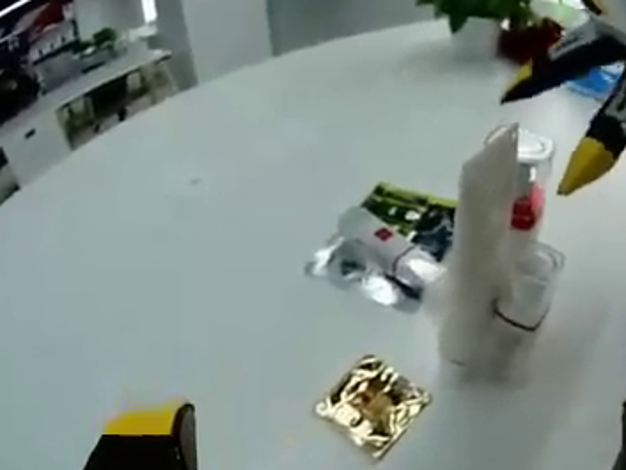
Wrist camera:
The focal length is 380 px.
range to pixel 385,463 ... 0.214 m.
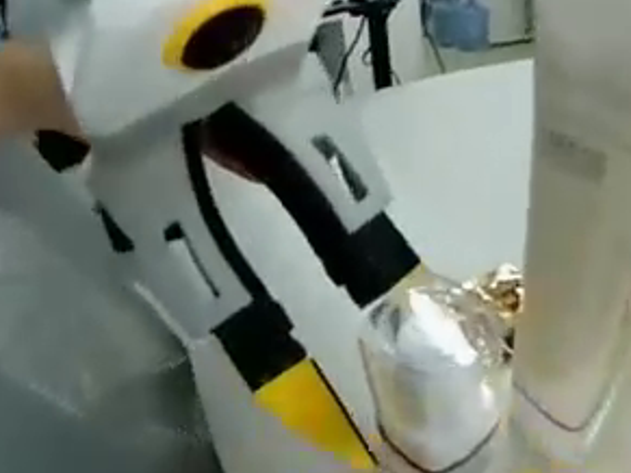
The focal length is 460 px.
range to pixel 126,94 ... 0.103 m.
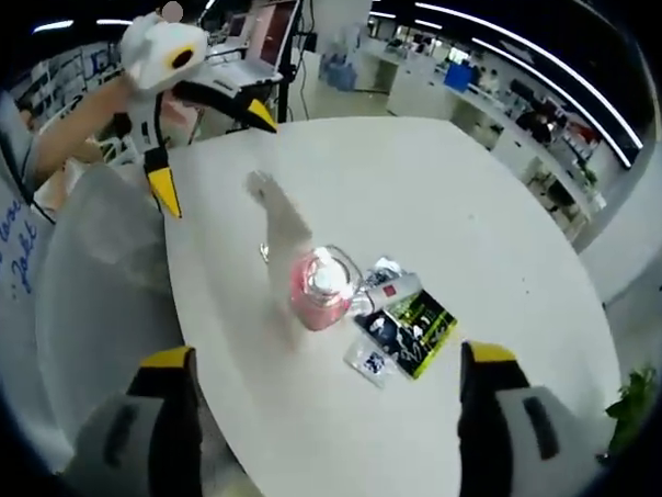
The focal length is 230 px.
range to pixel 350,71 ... 2.612 m.
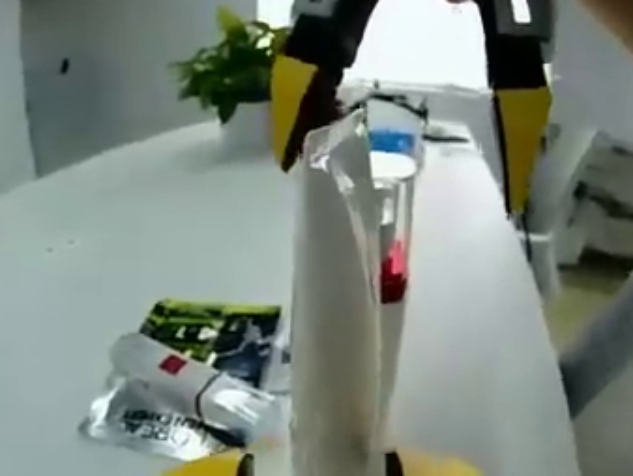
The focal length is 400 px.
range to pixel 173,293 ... 0.370 m.
